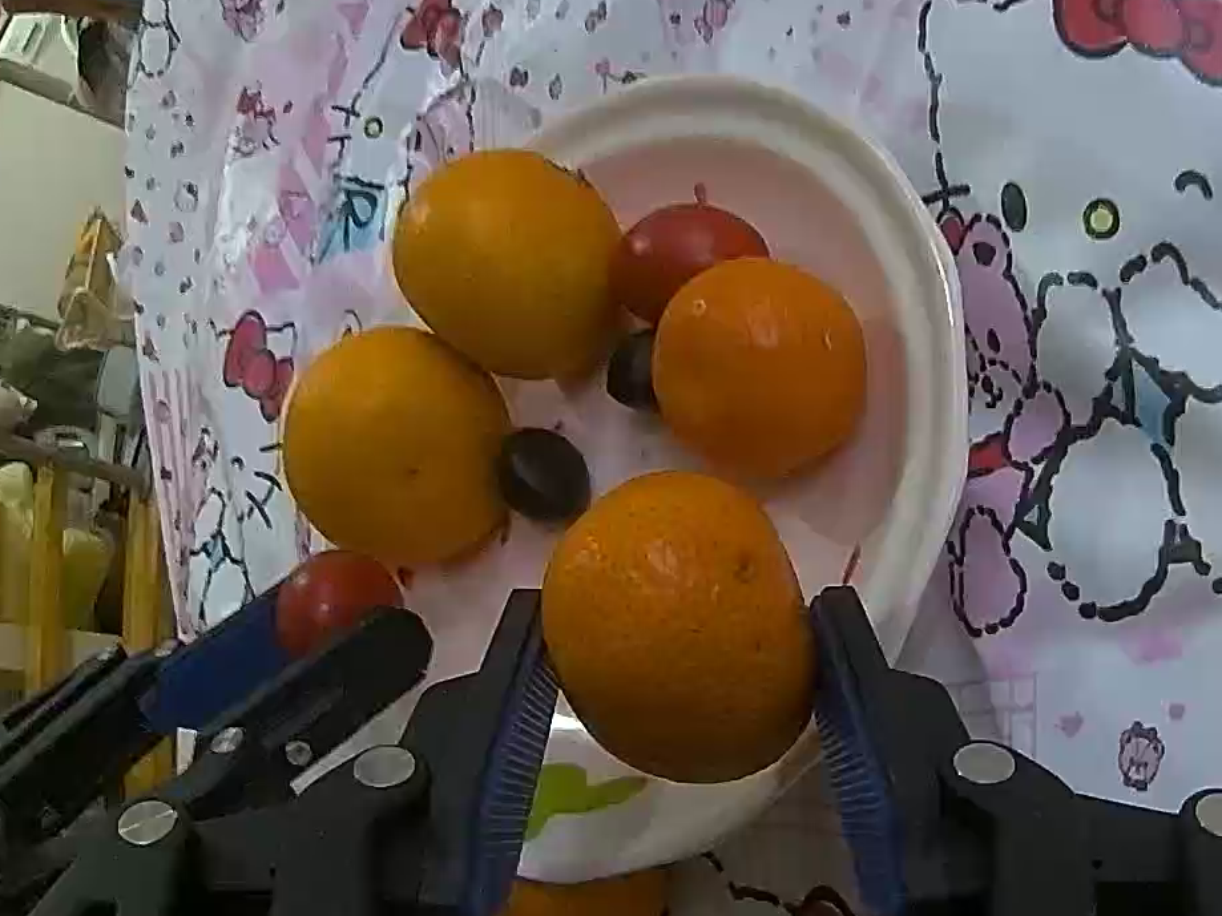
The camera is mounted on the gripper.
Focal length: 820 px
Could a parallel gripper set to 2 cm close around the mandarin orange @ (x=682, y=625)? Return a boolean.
false
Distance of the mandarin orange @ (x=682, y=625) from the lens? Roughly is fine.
0.10 m
